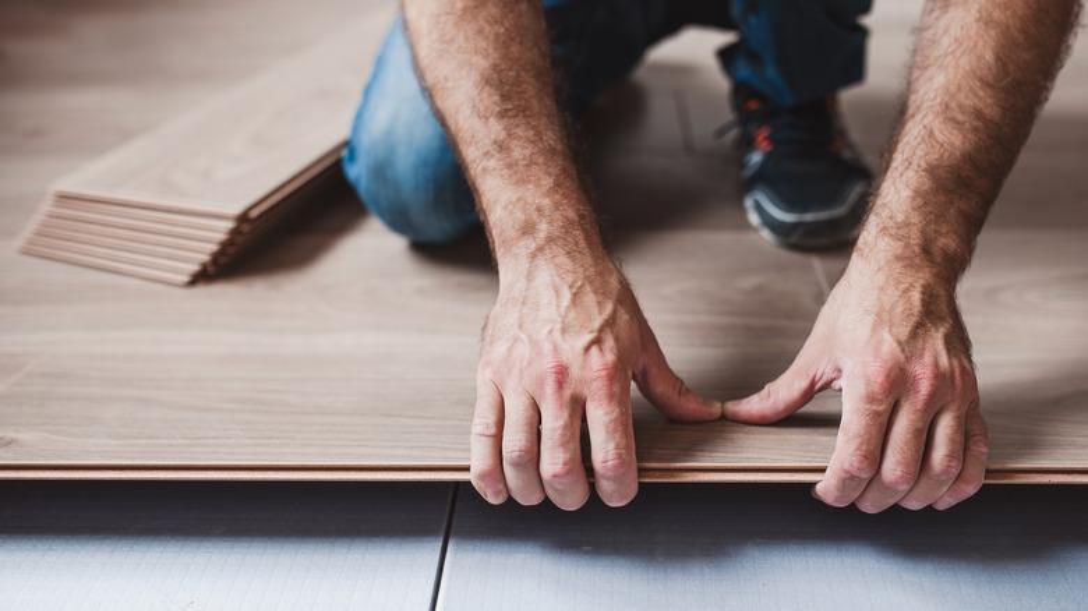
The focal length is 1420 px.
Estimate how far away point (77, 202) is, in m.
1.14
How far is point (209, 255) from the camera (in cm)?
109.5
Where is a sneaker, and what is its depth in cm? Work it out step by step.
Pixel: (799, 172)
Edges: (748, 87), (839, 246)
Size in pixels = sqrt((839 - 748)^2 + (246 - 87)^2) = 183 px
Physical size: about 15.0 cm
Depth = focal length * physical size / size in pixels = 1420 * 15.0 / 183 = 116.4 cm
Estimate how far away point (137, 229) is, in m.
1.12
